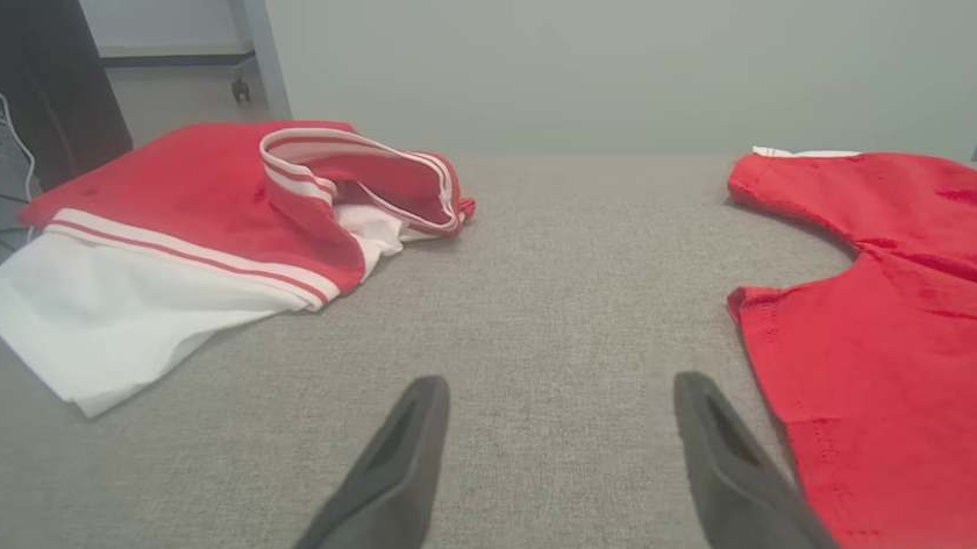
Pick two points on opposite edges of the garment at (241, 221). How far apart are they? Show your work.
True span ≈ 20.7 cm
Edge pixels: (1, 337), (391, 150)
Apparent span = √((391 − 1)² + (337 − 150)²) = 433 px
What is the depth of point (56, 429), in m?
0.23
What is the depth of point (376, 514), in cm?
7.4
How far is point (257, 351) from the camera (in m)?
0.27
